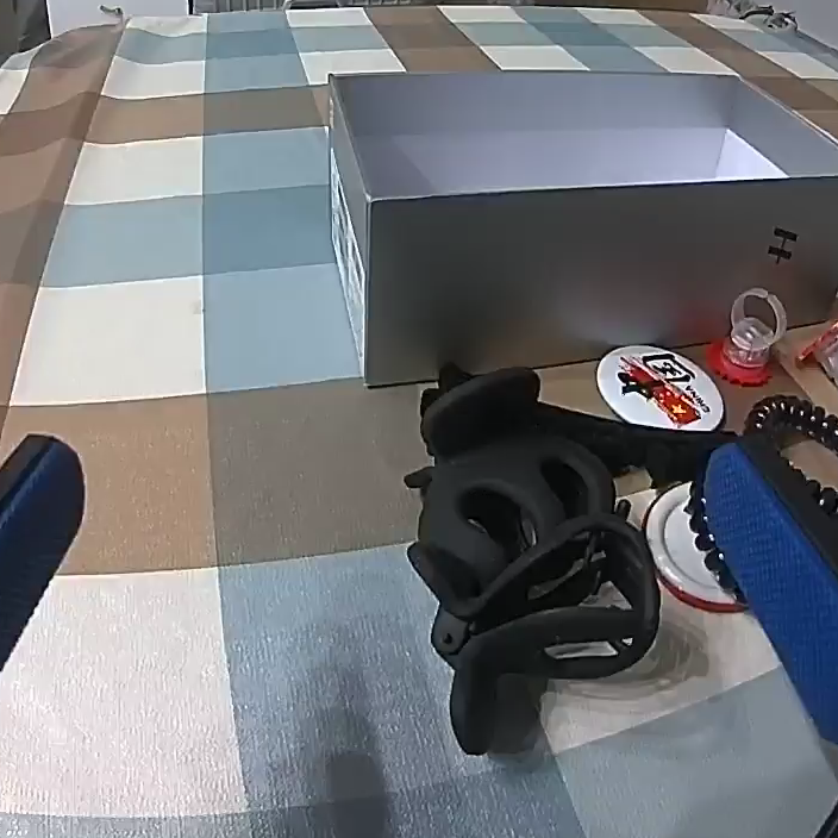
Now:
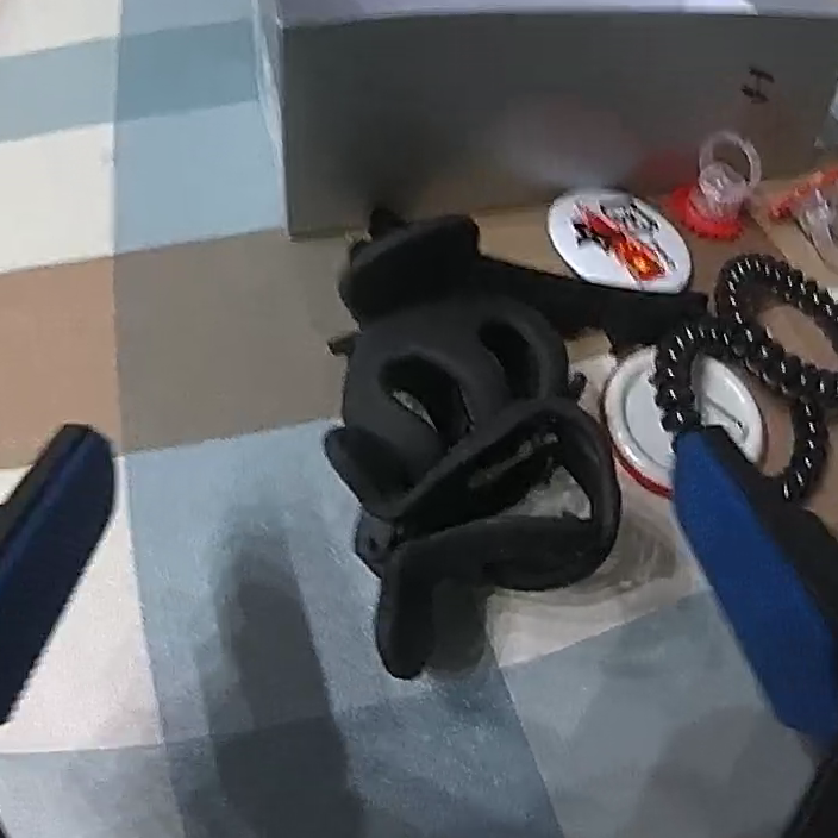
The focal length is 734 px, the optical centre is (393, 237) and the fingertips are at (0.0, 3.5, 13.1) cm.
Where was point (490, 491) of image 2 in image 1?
[547, 600]
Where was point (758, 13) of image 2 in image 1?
[784, 177]
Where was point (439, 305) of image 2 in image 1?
[504, 445]
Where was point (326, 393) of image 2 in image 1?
[402, 522]
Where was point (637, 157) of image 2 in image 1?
[676, 315]
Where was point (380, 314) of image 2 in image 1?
[452, 453]
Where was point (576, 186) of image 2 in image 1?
[622, 342]
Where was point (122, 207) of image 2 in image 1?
[212, 352]
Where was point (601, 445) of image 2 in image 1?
[644, 556]
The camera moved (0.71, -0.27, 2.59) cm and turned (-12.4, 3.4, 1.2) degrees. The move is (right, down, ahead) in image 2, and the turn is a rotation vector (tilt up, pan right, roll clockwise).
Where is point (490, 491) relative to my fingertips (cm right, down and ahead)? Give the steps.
In image 1: (547, 600)
Lens distortion: too large to triangulate
Estimated depth ≈ 12.7 cm
Right of the camera ≈ 1.8 cm
Down from the camera ≈ 4.6 cm
From the fingertips = (right, down, depth) − fingertips = (1.8, 4.6, 12.7) − (0.0, 3.5, 13.1) = (1.8, 1.1, -0.4) cm
Is that point where the fingertips would close? maybe
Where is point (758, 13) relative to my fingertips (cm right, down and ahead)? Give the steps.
In image 1: (784, 177)
Lens distortion: too large to triangulate
Estimated depth ≈ 18.0 cm
Right of the camera ≈ 10.2 cm
Down from the camera ≈ -6.2 cm
From the fingertips = (right, down, depth) − fingertips = (10.2, -6.2, 18.0) − (0.0, 3.5, 13.1) = (10.2, -9.7, 4.9) cm
Is that point where the fingertips would close? no
